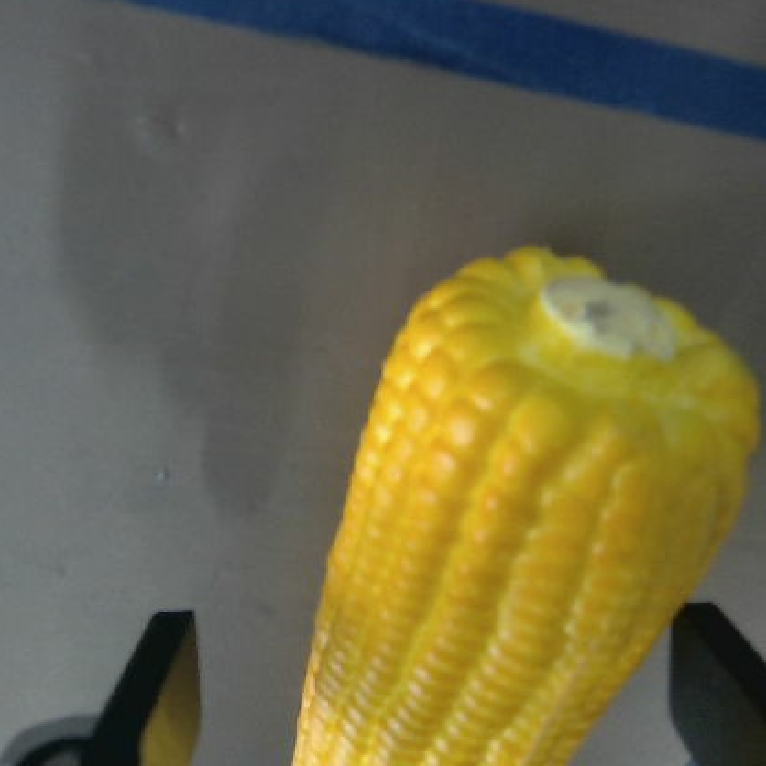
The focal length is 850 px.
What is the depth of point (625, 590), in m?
0.102
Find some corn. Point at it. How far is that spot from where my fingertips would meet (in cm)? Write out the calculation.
Where the fingertips would meet: pixel (427, 633), depth ≈ 16.0 cm
Corn: pixel (559, 440), depth ≈ 9.7 cm
Ahead = object depth - fingertip depth = 9.7 - 16.0 = -6.3 cm
Right of the fingertips ≈ 1.0 cm
Down from the fingertips ≈ -4.5 cm
Distance = √(ahead² + right² + down²) = √((-6.3)² + 1.0² + (-4.5)²) = 7.8 cm
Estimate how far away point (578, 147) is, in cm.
12.1
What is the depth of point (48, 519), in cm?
15.8
